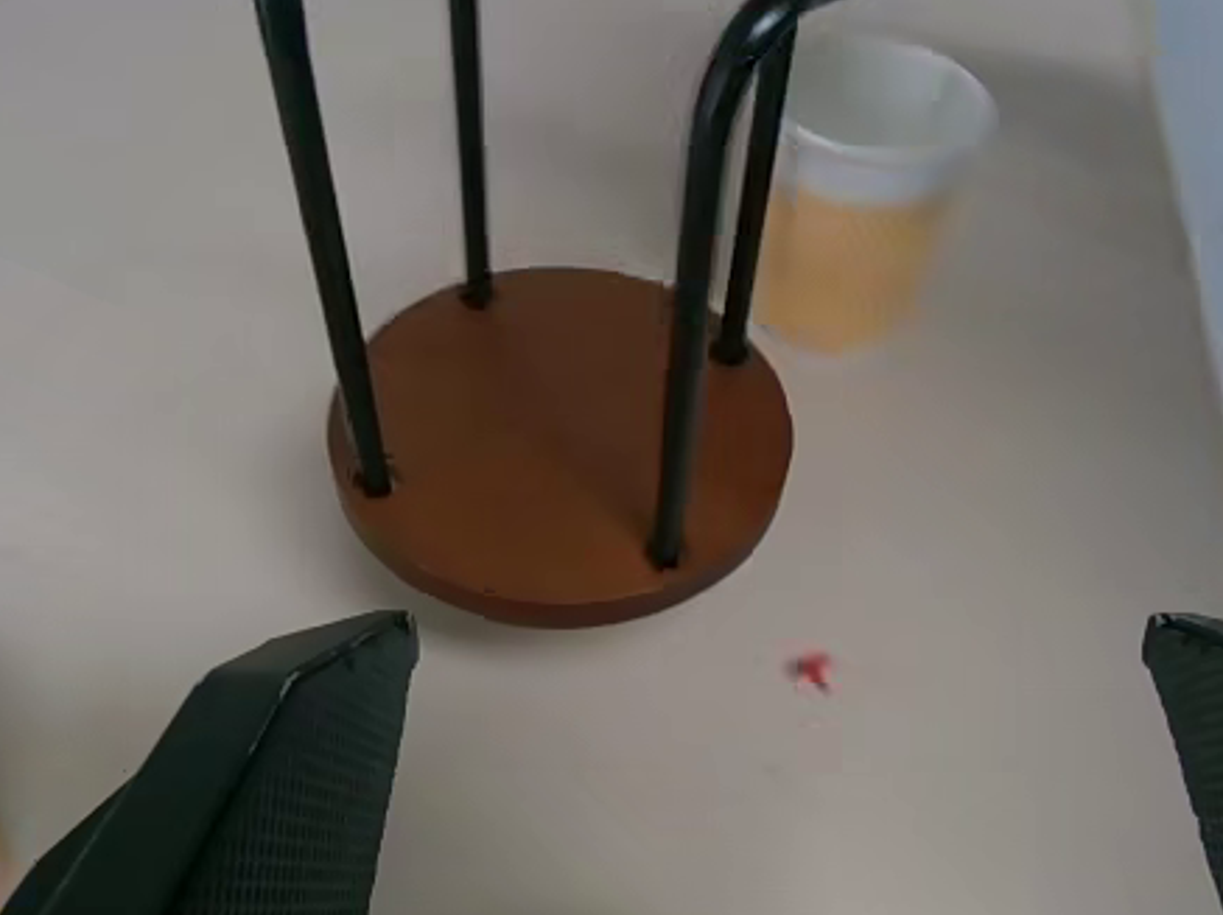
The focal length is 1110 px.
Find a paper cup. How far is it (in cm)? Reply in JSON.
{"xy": [891, 121], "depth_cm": 35.2}
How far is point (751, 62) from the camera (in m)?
0.16
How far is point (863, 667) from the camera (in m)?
0.29
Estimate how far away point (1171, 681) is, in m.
0.10
